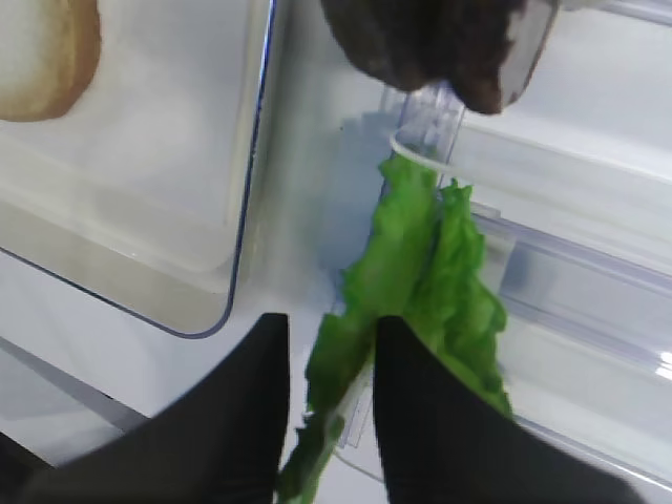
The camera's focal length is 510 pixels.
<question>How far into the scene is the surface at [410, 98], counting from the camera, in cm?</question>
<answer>18.2cm</answer>
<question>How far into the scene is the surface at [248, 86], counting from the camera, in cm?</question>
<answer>20.4cm</answer>
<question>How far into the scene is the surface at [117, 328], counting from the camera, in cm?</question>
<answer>29.1cm</answer>
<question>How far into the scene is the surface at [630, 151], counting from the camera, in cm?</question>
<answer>16.2cm</answer>
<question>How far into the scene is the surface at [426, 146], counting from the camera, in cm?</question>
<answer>18.6cm</answer>
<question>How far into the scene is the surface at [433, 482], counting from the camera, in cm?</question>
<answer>6.4cm</answer>
